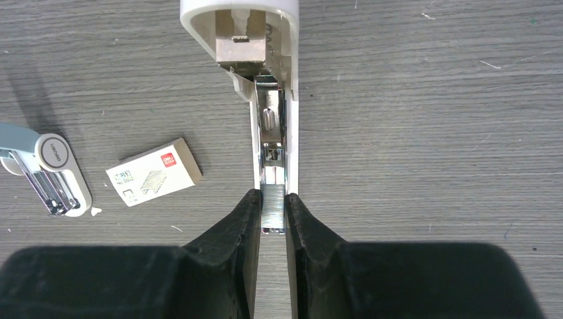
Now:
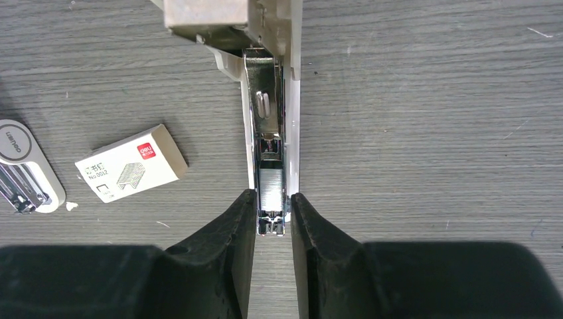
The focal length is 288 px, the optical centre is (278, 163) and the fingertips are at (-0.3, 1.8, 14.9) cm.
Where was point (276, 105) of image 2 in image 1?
[279, 121]
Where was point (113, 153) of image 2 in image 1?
[140, 162]
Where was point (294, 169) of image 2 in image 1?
[293, 175]
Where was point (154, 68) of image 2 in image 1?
[178, 91]
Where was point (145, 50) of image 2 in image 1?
[171, 77]
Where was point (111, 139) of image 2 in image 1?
[136, 151]
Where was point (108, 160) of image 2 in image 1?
[135, 168]
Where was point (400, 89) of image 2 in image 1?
[382, 109]
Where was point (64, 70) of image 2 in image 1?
[102, 93]
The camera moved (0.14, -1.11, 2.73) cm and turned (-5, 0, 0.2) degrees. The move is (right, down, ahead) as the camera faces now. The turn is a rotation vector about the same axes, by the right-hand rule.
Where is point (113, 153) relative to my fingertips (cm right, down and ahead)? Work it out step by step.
In image 1: (140, 162)
Lens distortion: small
Corrected for the turn = (140, 162) rotated by (5, 0, -0.2) degrees = (139, 137)
Shift in x = 139 - 113 = 26 px
Pixels from centre = 139 - 278 = -139 px
Depth = (focal length * move right - pixels from centre * move ahead) / shift = (288 * 0.14 - (-139) * 2.73) / 26 = (40.32 - (-379.47)) / 26 = 419.79 / 26 = 16.1 cm
Right of the camera = (x - centre x) * depth / focal length = (113 - 278) * 16.1 / 288 = -9.2 cm
Down from the camera = (y - centre y) * depth / focal length = (153 - 163) * 16.1 / 288 = -0.6 cm
Offset = (right, down, depth) - fingertips = (-9.2, -0.6, 16.1) - (-0.3, 1.8, 14.9) = (-8.9, -2.4, 1.2) cm
Between the fingers? no
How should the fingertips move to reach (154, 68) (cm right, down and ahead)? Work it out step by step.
In image 1: (178, 91)
Lens distortion: small
Corrected for the turn = (178, 91) rotated by (5, 0, -0.2) degrees = (175, 64)
Shift in x = 175 - 154 = 21 px
Pixels from centre = 175 - 278 = -103 px
Depth = (focal length * move right - pixels from centre * move ahead) / shift = (288 * 0.14 - (-103) * 2.73) / 21 = (40.32 - (-281.19)) / 21 = 321.51 / 21 = 15.3 cm
Right of the camera = (x - centre x) * depth / focal length = (154 - 278) * 15.3 / 288 = -6.6 cm
Down from the camera = (y - centre y) * depth / focal length = (68 - 163) * 15.3 / 288 = -5.0 cm
Offset = (right, down, depth) - fingertips = (-6.6, -5.0, 15.3) - (-0.3, 1.8, 14.9) = (-6.3, -6.8, 0.4) cm
Between the fingers? no
